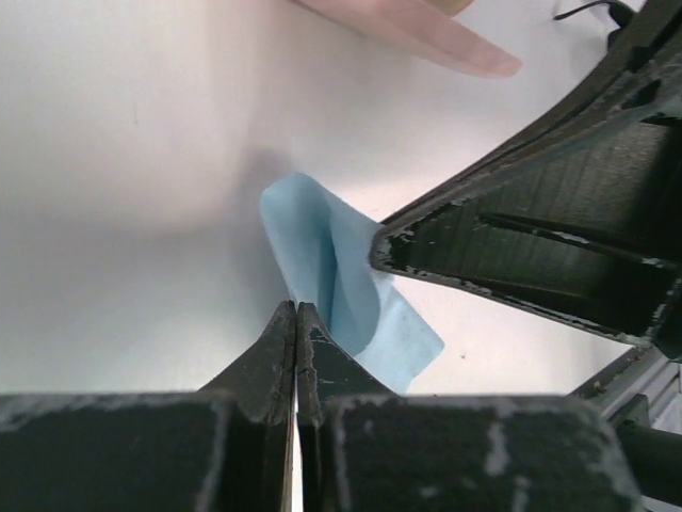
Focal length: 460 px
The actual distance between point (175, 175) and point (516, 238) is close to 11.1 cm.
The actual distance between point (128, 250) and point (311, 196) is close to 6.7 cm.
The actual distance between point (230, 268) and point (588, 162) is close to 11.8 cm.
The estimated depth of point (588, 162) from the camera is 12.8 cm.
Point (311, 196) appears at a camera distance of 17.0 cm.
Point (640, 201) appears at a camera distance of 13.1 cm.
Of the two, point (230, 268) and point (516, 238), the farther is point (230, 268).
